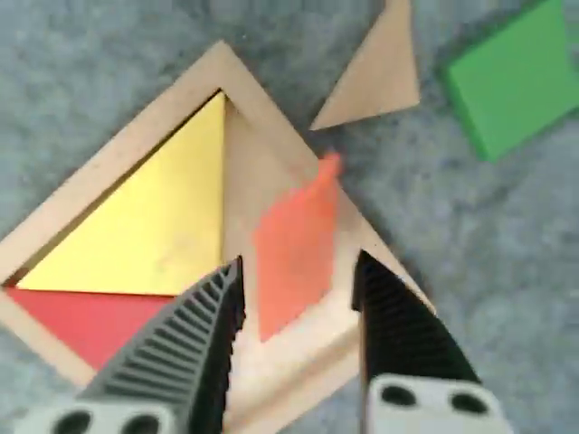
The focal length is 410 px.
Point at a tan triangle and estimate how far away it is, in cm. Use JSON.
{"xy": [375, 73], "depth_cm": 12.7}
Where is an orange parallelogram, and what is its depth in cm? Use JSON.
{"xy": [294, 249], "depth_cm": 13.8}
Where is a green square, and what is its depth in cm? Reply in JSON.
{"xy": [511, 76], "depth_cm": 12.4}
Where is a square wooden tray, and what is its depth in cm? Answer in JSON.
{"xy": [272, 127], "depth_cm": 12.3}
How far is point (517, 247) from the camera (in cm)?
14.9
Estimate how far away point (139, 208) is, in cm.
13.0
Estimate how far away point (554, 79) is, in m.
0.125
